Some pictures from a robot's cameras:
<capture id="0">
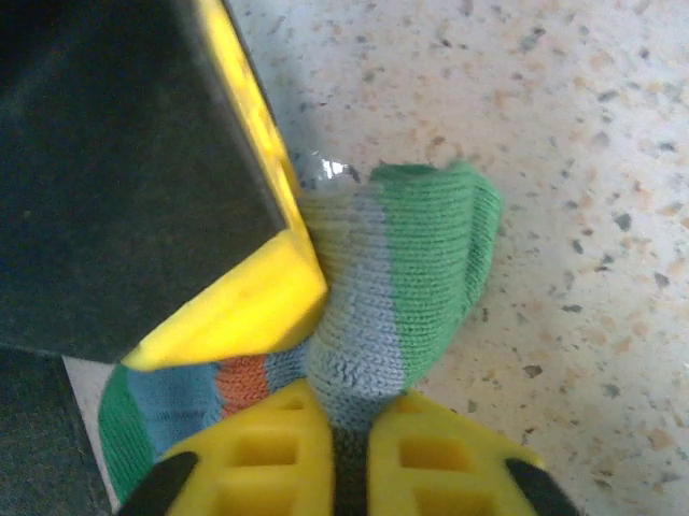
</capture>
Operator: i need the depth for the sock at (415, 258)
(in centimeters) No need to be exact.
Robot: 7
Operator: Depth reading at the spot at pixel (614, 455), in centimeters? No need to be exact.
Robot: 8
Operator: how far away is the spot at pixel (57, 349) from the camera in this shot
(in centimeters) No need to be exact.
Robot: 6
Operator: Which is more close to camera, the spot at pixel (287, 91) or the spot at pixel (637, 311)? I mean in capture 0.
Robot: spot at pixel (637, 311)
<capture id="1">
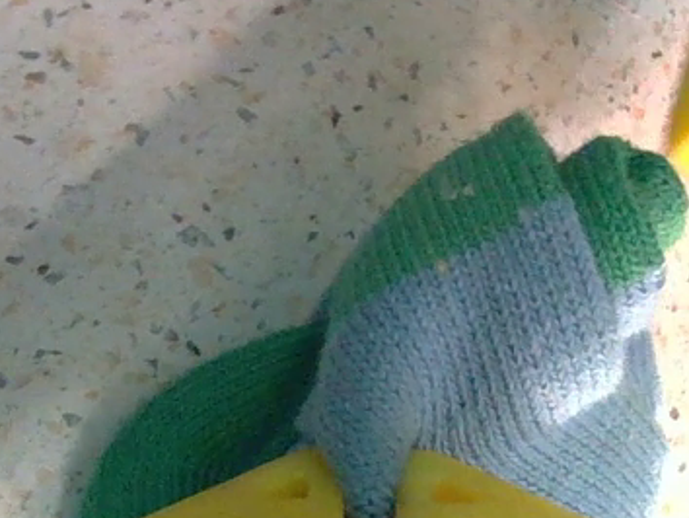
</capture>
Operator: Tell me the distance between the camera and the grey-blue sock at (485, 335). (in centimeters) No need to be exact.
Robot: 9
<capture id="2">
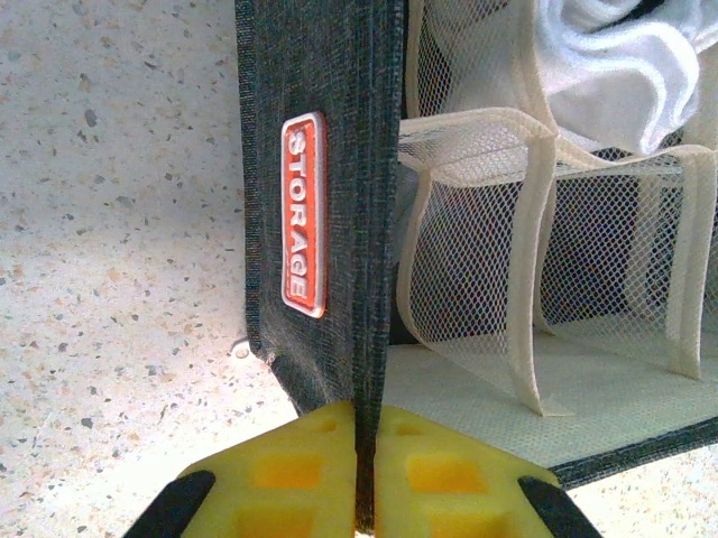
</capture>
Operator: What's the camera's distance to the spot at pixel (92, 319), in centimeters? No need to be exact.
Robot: 15
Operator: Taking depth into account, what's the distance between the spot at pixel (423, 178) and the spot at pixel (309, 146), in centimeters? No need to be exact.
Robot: 8
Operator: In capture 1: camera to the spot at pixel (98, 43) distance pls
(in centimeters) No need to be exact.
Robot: 11
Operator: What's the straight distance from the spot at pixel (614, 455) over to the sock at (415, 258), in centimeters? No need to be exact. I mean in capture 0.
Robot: 6
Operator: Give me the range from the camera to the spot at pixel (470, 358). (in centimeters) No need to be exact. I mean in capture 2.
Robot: 16
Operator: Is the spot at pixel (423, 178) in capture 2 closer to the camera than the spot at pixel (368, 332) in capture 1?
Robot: no
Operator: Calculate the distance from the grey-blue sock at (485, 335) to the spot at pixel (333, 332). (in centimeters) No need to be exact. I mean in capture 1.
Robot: 2
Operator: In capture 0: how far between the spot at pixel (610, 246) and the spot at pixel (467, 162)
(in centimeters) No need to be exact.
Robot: 3
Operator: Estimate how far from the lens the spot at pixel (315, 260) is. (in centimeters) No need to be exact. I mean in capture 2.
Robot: 11
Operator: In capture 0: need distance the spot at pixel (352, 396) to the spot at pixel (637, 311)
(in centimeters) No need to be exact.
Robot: 6
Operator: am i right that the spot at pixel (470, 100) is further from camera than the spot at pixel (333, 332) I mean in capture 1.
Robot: yes
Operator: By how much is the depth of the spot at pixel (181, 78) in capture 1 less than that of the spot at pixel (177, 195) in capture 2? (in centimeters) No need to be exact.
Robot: 4
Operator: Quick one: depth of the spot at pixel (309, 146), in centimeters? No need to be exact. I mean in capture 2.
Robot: 10
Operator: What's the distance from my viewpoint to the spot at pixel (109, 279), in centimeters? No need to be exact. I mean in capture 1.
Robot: 12
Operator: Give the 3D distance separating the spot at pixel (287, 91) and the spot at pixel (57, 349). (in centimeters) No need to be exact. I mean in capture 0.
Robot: 9
